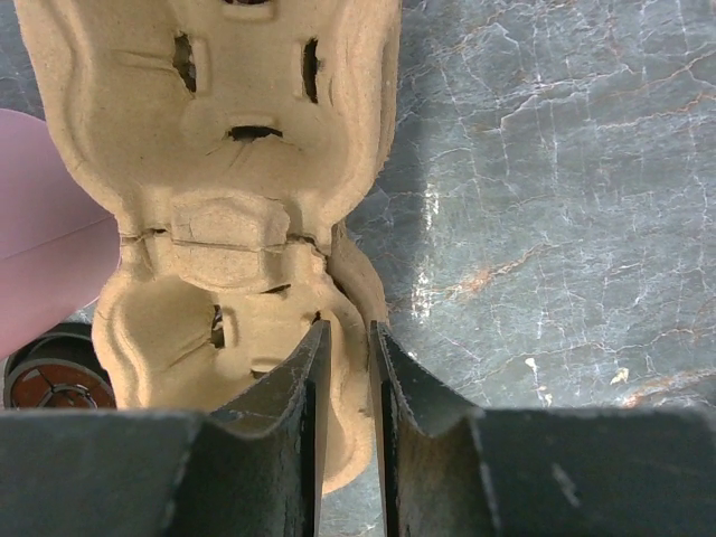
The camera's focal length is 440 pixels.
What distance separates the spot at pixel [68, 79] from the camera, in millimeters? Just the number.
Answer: 121
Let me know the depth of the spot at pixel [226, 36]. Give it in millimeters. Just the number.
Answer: 154
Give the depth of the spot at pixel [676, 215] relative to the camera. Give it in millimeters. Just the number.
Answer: 198
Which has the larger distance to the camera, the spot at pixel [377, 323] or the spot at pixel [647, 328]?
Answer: spot at pixel [647, 328]
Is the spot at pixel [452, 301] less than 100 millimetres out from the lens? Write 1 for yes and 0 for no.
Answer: 0
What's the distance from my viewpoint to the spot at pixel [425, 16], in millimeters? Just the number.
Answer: 177
